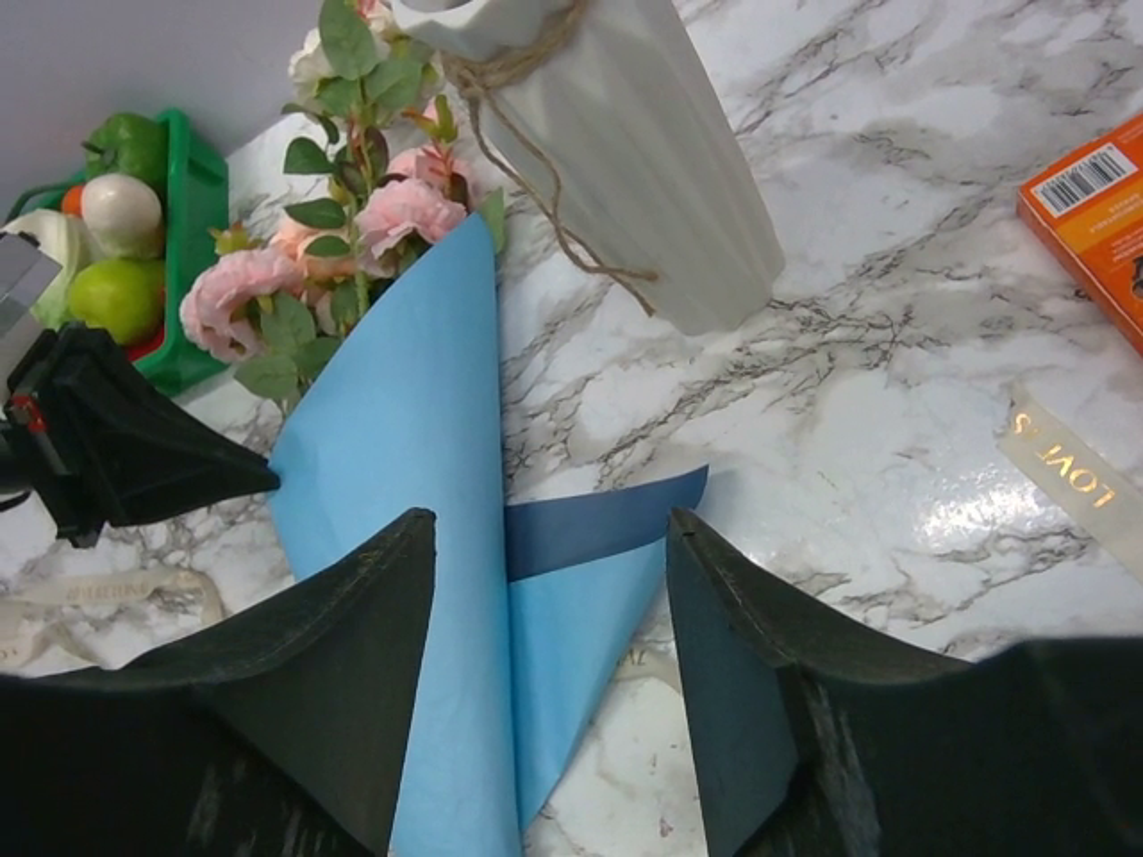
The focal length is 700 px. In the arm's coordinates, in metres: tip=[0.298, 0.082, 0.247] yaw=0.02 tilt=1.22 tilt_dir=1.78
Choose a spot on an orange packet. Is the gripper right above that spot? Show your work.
Orange packet: pixel (1081, 206)
Spot straight below the gripper: (783, 594)
Offset right in the picture ≈ 0.150 m
Offset up in the picture ≈ 0.155 m
Picture right, in the arm's axes = (cos(yaw), sin(yaw)) = (cos(0.02), sin(0.02)) = (1.000, 0.020)
Picture up, in the arm's axes = (-sin(yaw), cos(yaw)) = (-0.020, 1.000)
Move = offset right × picture right + offset up × picture up = 0.150 × (1.000, 0.020) + 0.155 × (-0.020, 1.000) = (0.147, 0.158) m
Goal = tip + move = (0.298, 0.082) + (0.147, 0.158) = (0.445, 0.240) m
Distance to move = √(0.147² + 0.158²) = 0.216 m
Lined up (within 0.02 m)? 0.216 ≥ 0.02, so no
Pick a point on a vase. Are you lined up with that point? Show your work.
Vase: pixel (620, 108)
Spot straight below the gripper: (783, 594)
Offset right in the picture ≈ 0.002 m
Offset up in the picture ≈ 0.143 m
Picture right, in the arm's axes = (cos(yaw), sin(yaw)) = (cos(0.02), sin(0.02)) = (1.000, 0.020)
Picture up, in the arm's axes = (-sin(yaw), cos(yaw)) = (-0.020, 1.000)
Move = offset right × picture right + offset up × picture up = 0.002 × (1.000, 0.020) + 0.143 × (-0.020, 1.000) = (-0.001, 0.143) m
Goal = tip + move = (0.298, 0.082) + (-0.001, 0.143) = (0.297, 0.225) m
Distance to move = √((-0.001)² + 0.143²) = 0.143 m
Lined up (within 0.02 m)? 0.143 ≥ 0.02, so no
